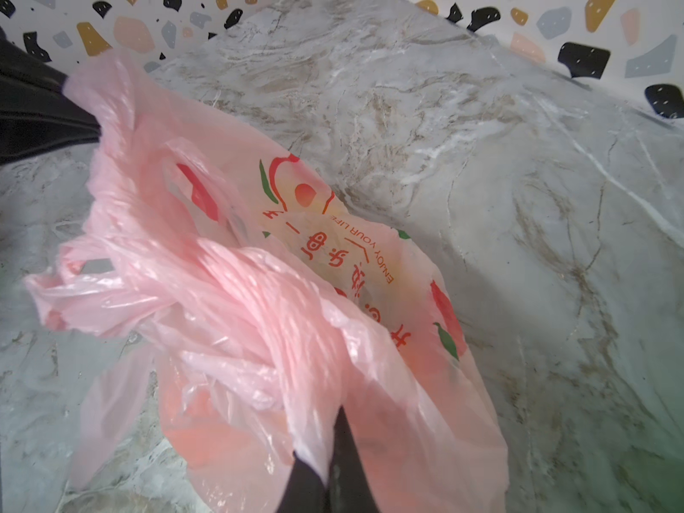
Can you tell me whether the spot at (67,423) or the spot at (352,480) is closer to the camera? Closer: the spot at (352,480)
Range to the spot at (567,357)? Around 23.5 cm.
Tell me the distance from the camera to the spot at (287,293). 9.1 cm from the camera.
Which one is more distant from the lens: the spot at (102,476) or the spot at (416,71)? The spot at (416,71) is further away.
